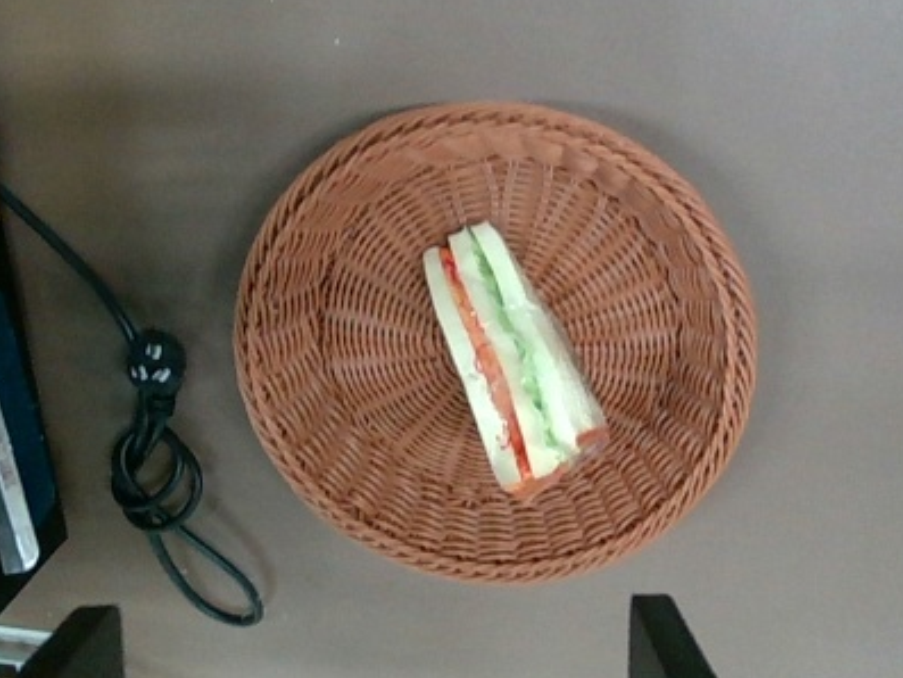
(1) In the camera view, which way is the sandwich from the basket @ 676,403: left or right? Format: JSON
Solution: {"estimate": "left"}
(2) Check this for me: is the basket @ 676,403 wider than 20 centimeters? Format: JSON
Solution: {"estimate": true}
